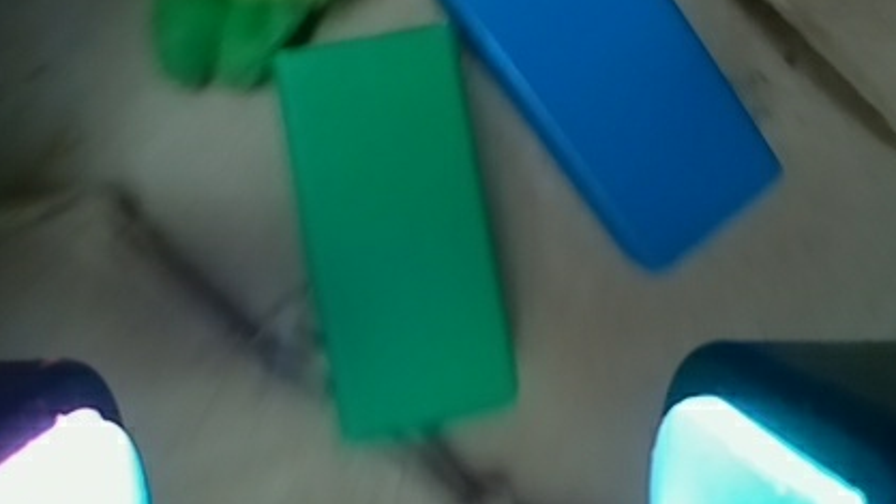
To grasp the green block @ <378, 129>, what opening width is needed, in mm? 29 millimeters
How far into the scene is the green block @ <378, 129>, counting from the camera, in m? Estimated at 0.109 meters.
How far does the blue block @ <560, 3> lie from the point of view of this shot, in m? The camera is 0.111 meters from the blue block @ <560, 3>.
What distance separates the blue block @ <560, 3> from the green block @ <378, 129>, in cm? 3.5 centimeters or so.
